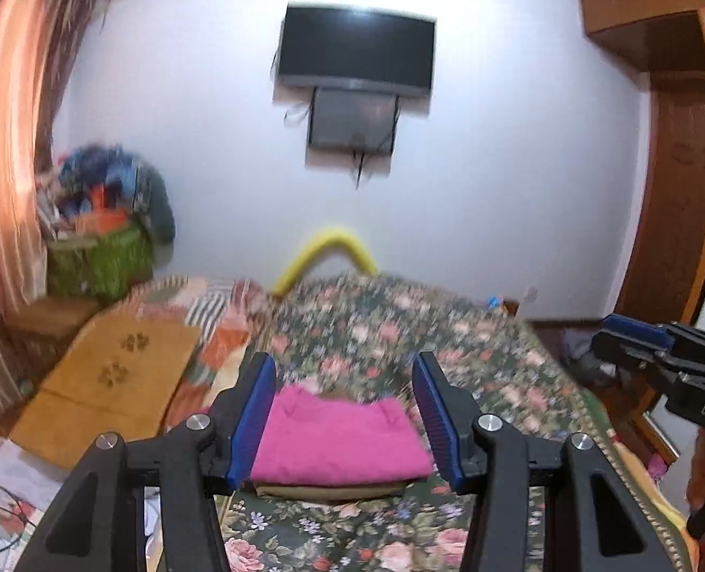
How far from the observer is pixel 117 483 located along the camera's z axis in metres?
0.048

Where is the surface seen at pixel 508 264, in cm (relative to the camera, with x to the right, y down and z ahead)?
(92.7, -12.3, 177.7)

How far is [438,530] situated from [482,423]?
0.339 meters

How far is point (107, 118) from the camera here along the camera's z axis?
122.9 centimetres

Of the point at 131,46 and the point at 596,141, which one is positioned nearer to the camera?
the point at 131,46

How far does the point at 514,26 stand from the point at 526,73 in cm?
29.7

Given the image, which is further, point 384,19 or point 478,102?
point 478,102

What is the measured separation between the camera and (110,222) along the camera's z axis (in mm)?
1143

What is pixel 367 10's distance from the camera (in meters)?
1.125

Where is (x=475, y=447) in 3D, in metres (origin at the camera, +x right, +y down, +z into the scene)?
(0.031, 0.041, 0.071)

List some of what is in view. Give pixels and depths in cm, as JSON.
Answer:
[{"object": "floral bedspread", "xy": [449, 339], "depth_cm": 74.1}, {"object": "olive garment", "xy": [327, 491], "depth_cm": 35.3}]

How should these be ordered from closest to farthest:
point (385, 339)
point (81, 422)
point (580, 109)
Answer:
point (81, 422) < point (385, 339) < point (580, 109)

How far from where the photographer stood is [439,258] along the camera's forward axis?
5.652 feet

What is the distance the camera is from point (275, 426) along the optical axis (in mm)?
401

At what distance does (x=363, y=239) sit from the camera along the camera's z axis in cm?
164.9

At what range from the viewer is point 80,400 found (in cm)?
46.0

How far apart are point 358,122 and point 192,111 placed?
82.9 cm

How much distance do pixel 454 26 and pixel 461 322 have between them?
1503 mm
